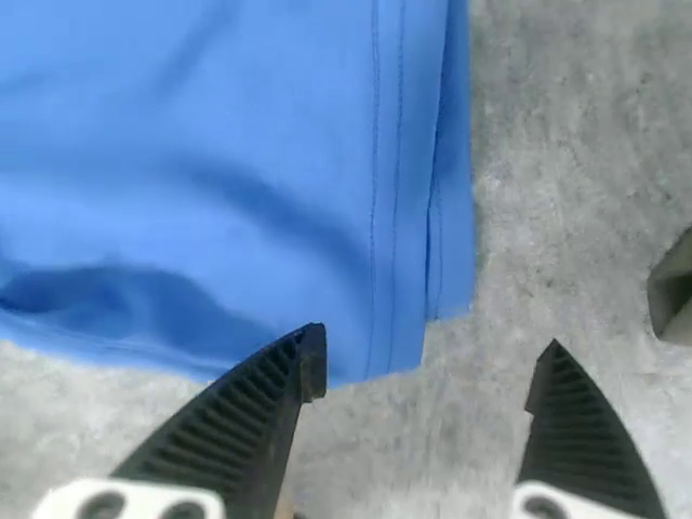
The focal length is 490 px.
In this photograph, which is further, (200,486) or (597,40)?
(597,40)

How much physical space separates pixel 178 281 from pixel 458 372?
0.110m

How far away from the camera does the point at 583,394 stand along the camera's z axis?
0.099m

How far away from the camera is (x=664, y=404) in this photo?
7.54 inches

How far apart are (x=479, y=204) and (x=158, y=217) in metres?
0.107

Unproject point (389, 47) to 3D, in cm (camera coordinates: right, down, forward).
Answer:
(1.0, -6.1, 13.9)

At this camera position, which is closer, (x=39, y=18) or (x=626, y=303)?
(x=39, y=18)

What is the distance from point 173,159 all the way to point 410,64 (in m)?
0.079

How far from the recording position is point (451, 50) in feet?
0.453

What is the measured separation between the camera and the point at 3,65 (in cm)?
14.6

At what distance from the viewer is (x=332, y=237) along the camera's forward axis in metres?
0.165

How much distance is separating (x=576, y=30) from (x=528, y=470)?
117 mm

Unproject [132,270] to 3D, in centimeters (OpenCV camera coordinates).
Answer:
(-7.9, 0.4, 17.4)

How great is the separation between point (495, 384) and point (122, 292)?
0.144 meters

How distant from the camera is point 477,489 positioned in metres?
0.215

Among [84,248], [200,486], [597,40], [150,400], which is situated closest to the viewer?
[200,486]

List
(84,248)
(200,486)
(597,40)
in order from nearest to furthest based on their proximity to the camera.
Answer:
(200,486) < (597,40) < (84,248)

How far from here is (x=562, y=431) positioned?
0.294 feet

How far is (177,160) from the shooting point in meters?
0.156

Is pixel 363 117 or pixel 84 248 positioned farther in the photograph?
pixel 84 248

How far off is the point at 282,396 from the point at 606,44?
0.128 metres

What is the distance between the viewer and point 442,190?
15.6cm

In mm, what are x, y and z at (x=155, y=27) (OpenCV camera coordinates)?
(-57, -66, 140)
